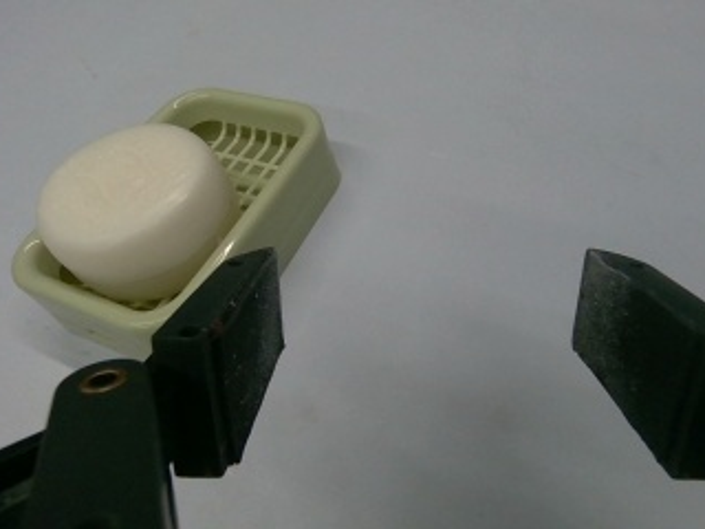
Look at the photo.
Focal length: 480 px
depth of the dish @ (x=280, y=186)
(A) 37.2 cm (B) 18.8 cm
B
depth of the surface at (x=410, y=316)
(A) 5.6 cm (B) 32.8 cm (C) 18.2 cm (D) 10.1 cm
C
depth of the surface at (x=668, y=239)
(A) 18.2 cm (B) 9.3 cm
A
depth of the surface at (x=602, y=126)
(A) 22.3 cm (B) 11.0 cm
A
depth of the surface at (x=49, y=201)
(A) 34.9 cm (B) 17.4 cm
B
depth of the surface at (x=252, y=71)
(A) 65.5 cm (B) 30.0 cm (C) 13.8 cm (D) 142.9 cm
B
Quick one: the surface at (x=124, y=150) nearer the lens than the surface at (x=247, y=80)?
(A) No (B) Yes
B
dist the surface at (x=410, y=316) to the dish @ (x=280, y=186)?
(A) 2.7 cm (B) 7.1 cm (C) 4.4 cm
B
